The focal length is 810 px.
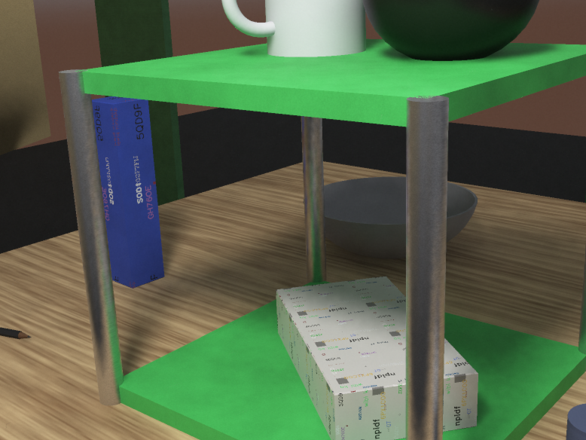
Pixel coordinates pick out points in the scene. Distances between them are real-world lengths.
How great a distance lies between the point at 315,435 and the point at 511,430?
0.126 meters

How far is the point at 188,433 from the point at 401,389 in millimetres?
154

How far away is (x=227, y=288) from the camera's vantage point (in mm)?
806

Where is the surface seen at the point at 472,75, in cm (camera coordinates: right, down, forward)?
(9.7, -7.8, 43.4)

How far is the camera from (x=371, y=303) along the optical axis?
622 millimetres

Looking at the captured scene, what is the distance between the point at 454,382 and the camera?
50.9 cm

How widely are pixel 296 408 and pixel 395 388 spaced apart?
0.085 m

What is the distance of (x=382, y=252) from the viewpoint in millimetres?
834

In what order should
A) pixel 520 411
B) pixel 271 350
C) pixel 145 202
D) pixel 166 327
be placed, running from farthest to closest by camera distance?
pixel 145 202 → pixel 166 327 → pixel 271 350 → pixel 520 411

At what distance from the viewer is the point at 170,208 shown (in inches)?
42.83

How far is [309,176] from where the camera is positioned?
74.3cm

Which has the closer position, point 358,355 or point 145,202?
point 358,355

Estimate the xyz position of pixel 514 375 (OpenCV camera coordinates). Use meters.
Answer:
(0.161, 0.113, 0.586)

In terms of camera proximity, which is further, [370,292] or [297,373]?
[370,292]

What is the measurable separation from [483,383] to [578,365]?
0.079m

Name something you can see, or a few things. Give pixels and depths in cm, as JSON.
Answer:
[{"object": "bowl", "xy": [449, 23], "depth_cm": 47.0}, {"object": "box", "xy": [129, 189], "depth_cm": 78.9}]

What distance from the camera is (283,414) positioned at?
0.548m

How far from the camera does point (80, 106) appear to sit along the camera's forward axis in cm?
53.0
